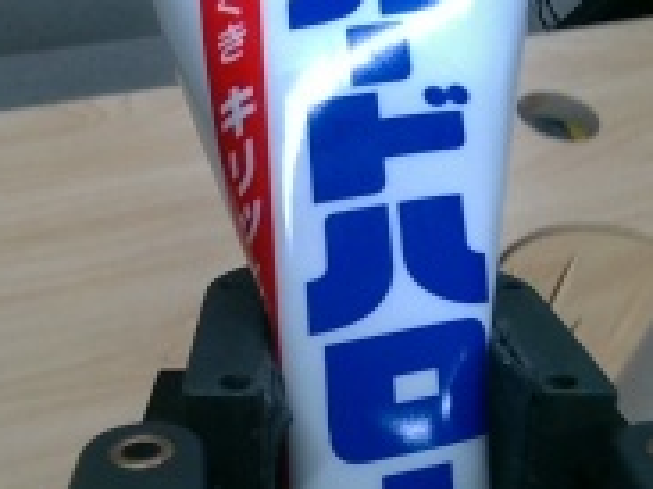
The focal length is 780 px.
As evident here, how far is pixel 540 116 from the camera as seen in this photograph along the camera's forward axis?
18.21 inches

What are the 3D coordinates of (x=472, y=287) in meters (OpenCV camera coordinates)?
(0.017, 0.005, 0.090)

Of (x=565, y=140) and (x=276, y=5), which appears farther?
(x=565, y=140)

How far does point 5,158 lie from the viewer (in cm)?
38.3

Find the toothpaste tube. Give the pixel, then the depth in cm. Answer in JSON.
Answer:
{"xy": [383, 215], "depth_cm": 8.9}

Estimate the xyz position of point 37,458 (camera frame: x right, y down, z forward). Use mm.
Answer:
(-104, 77, 269)

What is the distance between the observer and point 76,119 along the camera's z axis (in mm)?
412

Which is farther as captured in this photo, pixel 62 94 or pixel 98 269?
pixel 62 94

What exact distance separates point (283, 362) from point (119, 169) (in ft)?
1.044

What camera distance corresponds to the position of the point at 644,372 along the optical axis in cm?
21.4

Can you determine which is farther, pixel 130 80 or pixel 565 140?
pixel 130 80

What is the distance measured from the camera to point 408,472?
8.5 centimetres

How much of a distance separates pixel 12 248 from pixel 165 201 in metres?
0.075

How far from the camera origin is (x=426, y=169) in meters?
0.090

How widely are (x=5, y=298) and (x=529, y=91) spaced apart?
326mm

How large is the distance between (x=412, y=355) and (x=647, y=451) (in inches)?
1.04

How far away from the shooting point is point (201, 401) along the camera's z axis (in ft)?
0.249

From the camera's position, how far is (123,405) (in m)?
0.289
